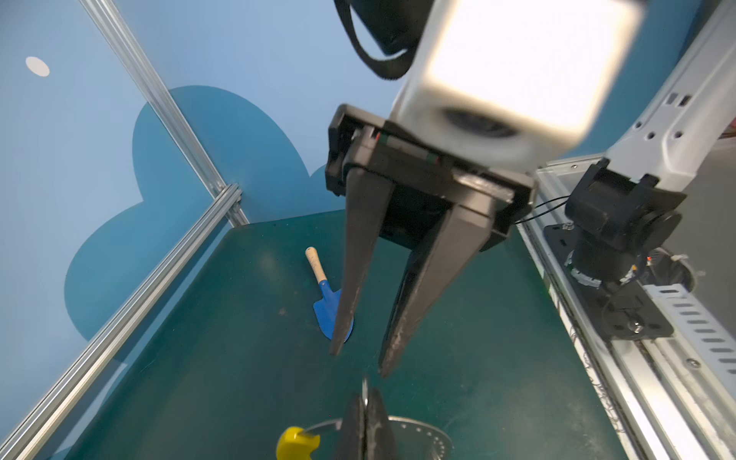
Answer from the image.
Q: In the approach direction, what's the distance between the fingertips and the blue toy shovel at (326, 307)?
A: Around 0.289 m.
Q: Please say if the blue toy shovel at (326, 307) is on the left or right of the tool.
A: Left.
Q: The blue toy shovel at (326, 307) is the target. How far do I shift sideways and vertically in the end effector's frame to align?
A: Left: 0.056 m, then down: 0.182 m.
